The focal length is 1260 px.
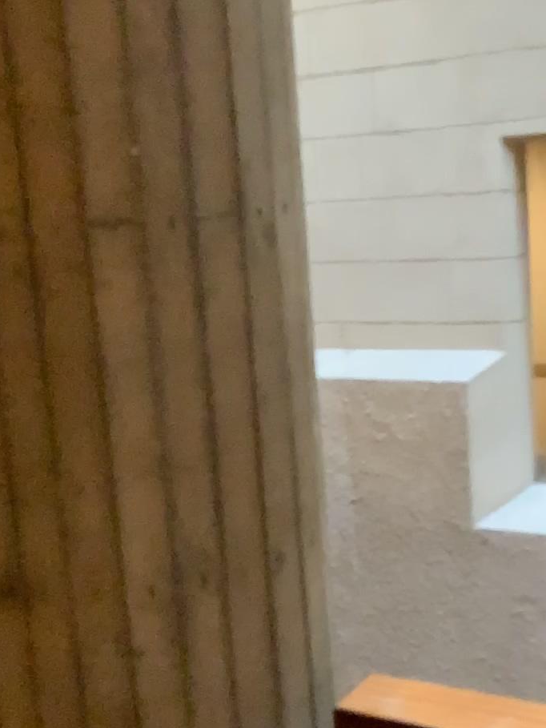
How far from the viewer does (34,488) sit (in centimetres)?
145

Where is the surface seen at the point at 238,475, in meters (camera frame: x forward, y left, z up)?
(1.51, 0.04, -0.13)

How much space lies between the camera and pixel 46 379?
1.43 m

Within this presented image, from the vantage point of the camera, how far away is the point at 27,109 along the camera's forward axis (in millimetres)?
1367

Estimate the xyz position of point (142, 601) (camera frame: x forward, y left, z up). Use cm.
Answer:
(147, 15, -28)

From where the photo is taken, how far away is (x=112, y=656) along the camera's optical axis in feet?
4.86

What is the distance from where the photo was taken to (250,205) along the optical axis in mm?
1485

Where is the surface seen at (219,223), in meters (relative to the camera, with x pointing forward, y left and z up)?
(1.46, 0.06, 0.16)

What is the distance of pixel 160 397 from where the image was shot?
145cm

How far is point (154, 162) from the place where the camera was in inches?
55.4

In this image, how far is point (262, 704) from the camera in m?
1.56

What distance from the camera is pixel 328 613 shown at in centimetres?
169
